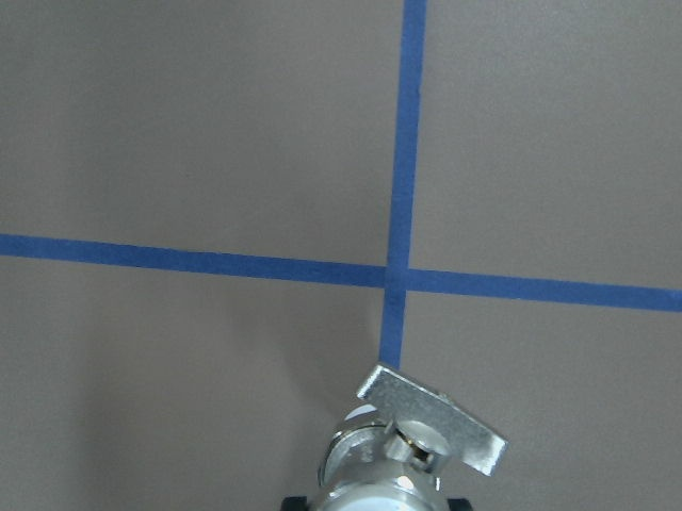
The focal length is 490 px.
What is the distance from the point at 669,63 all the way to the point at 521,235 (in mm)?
98

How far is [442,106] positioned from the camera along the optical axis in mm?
219

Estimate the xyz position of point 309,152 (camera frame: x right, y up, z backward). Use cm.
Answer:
(-1.4, 4.7, -22.3)

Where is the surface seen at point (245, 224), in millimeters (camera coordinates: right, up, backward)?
(-44, 15, -227)

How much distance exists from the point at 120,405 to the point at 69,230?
86 millimetres

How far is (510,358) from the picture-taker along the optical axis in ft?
0.742

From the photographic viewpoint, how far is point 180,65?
222mm

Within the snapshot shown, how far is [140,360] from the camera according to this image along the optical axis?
0.234m

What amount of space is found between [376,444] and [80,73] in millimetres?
206

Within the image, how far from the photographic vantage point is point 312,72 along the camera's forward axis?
0.220 meters

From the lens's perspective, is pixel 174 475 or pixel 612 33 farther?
pixel 174 475

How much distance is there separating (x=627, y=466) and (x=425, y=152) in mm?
172

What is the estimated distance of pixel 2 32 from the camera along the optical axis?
0.224 meters

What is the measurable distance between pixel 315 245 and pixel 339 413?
80 mm

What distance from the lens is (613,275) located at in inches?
8.72

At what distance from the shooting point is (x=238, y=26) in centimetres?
22.0

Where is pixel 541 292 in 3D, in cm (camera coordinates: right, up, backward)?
(9.1, -1.6, -22.3)

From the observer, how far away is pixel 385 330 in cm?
22.8

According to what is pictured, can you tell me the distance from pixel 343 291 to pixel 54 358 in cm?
14.2
